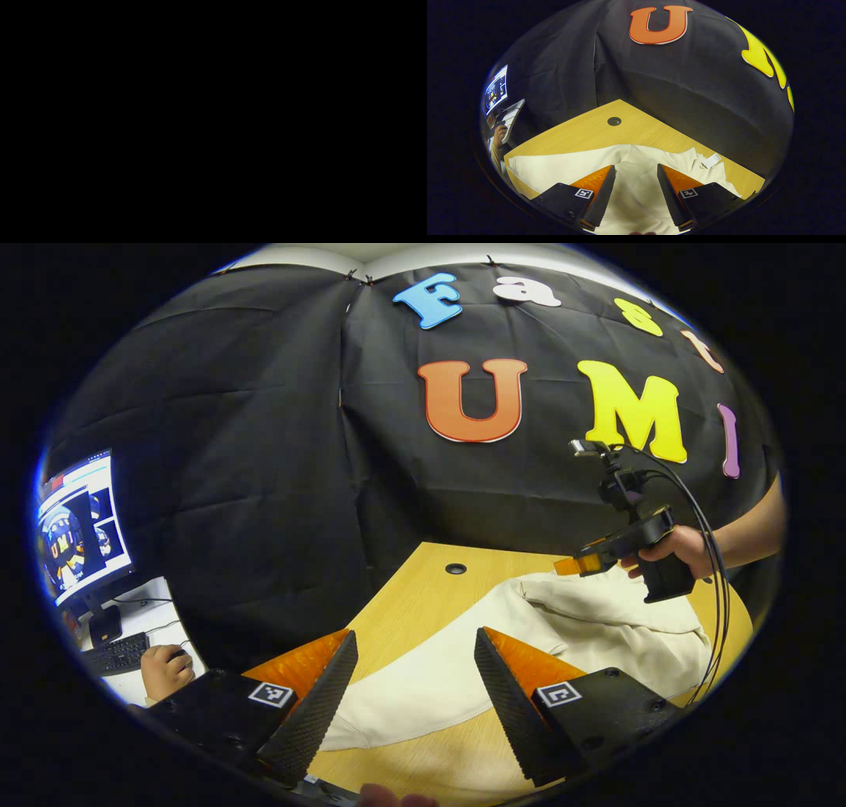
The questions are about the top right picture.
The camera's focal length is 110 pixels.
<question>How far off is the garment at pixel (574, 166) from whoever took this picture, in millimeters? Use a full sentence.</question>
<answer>In camera coordinates, the garment at pixel (574, 166) has a depth of 222 millimeters.</answer>
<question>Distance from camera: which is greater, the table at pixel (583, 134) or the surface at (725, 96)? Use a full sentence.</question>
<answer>From the camera's viewpoint, the farther of the table at pixel (583, 134) and the surface at (725, 96) is the table at pixel (583, 134).</answer>
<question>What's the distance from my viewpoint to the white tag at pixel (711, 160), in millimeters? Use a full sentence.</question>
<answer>The distance from the camera to the white tag at pixel (711, 160) is 270 millimeters.</answer>
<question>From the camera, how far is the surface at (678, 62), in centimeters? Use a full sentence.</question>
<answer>Relative to the camera, the surface at (678, 62) sits at a depth of 26 centimeters.</answer>
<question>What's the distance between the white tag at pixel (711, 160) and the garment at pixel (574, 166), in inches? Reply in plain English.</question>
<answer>Straight-line distance, the white tag at pixel (711, 160) to the garment at pixel (574, 166): 17 inches.</answer>
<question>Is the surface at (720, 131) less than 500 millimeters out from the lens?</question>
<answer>yes</answer>
